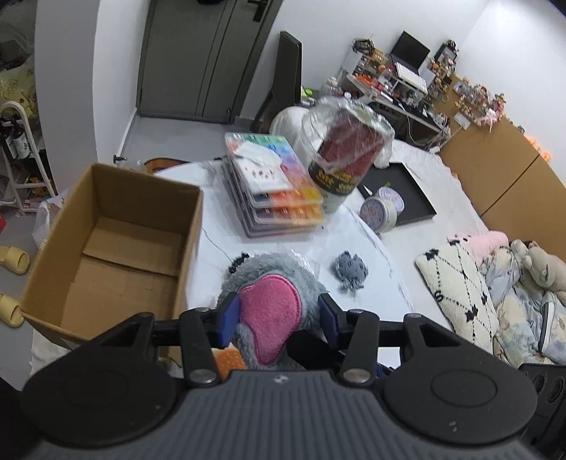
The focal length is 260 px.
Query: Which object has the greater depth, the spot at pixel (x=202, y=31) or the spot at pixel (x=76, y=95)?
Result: the spot at pixel (x=202, y=31)
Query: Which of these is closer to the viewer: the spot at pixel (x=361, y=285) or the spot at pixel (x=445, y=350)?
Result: the spot at pixel (x=445, y=350)
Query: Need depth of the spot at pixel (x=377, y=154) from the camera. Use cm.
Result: about 41.0 cm
